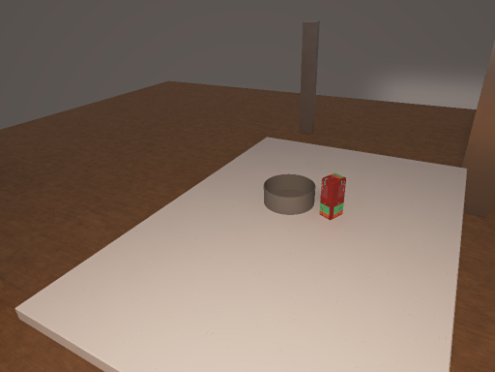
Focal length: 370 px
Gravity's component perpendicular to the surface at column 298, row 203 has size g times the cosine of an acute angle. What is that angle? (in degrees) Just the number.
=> 89
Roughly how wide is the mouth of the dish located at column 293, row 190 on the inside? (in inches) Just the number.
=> 5.2
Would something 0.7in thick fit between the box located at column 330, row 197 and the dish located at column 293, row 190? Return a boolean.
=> true
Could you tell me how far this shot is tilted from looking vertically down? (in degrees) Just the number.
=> 63
